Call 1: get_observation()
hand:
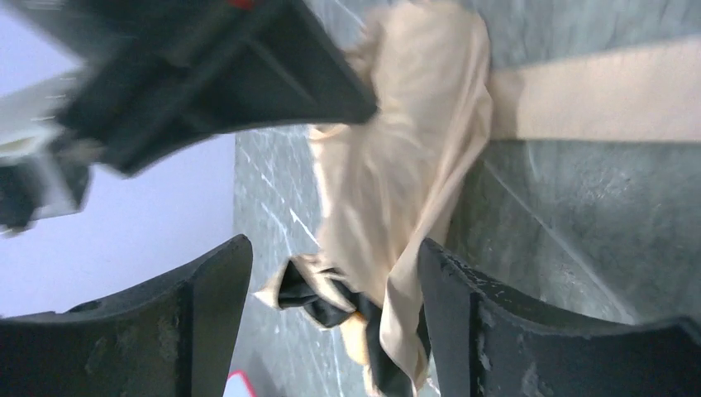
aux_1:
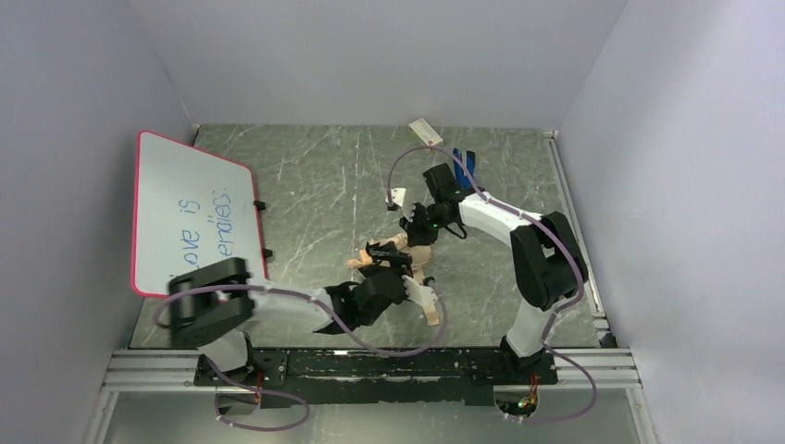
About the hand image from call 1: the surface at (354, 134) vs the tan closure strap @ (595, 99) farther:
The surface at (354, 134)
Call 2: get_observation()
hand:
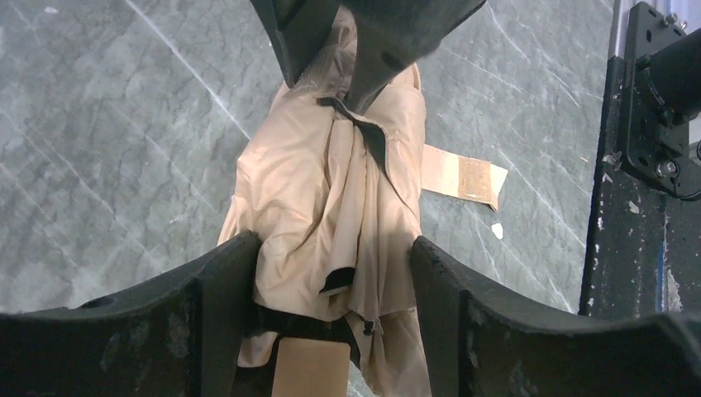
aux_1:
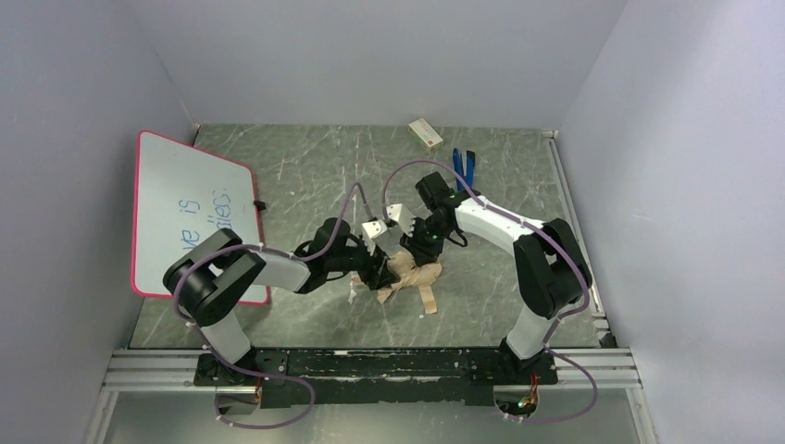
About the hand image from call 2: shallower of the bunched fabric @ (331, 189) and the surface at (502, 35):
The bunched fabric @ (331, 189)
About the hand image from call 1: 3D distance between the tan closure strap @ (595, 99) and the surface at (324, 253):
12.8 centimetres
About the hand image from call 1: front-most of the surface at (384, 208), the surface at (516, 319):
The surface at (516, 319)
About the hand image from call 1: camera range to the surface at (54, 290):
57.2 centimetres
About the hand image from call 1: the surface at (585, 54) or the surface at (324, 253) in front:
The surface at (585, 54)
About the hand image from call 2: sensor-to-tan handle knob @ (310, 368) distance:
14.5 centimetres
